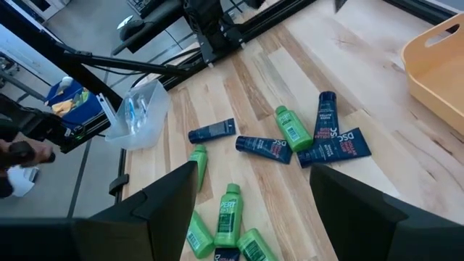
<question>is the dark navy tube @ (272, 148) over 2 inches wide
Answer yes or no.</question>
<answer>No.</answer>
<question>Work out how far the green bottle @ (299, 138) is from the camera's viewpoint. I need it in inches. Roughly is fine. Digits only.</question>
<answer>15</answer>
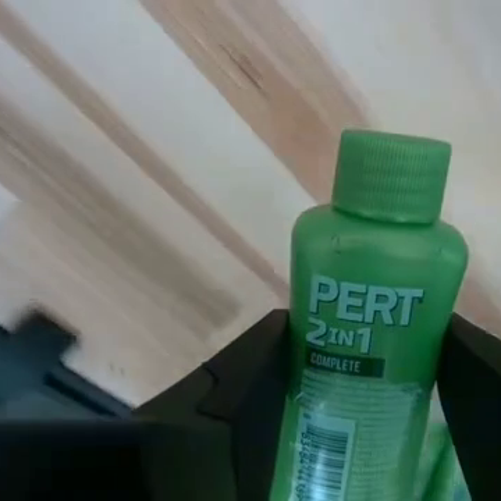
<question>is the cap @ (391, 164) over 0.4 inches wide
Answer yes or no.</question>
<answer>Yes.</answer>
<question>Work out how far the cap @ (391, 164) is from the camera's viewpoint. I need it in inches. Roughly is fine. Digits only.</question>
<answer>3</answer>
